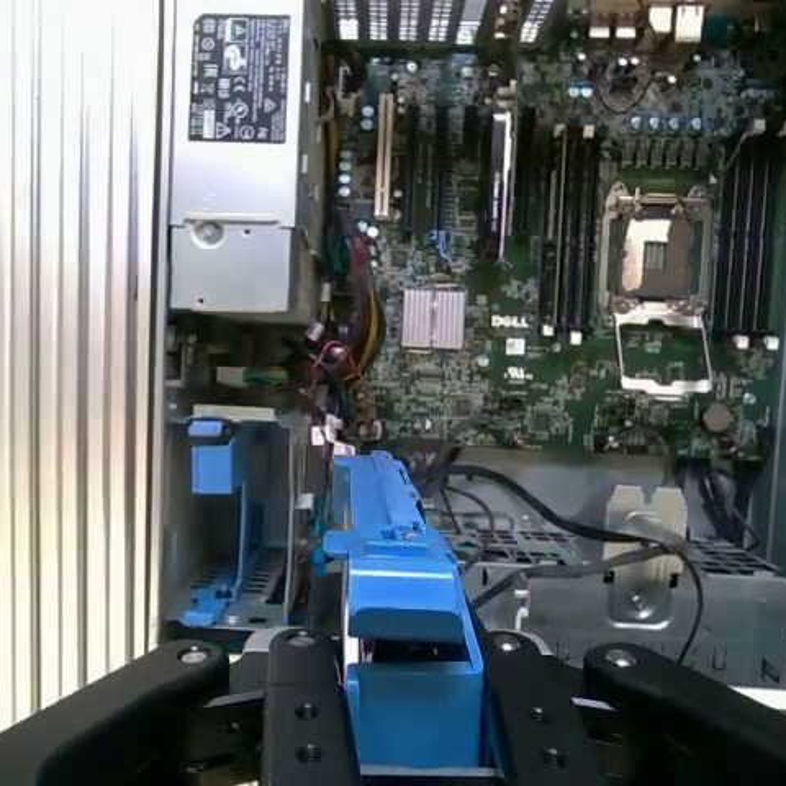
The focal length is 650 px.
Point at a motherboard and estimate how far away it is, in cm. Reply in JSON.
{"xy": [569, 205], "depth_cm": 46.6}
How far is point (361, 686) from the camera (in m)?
0.105
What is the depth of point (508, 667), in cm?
10.4
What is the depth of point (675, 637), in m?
0.394
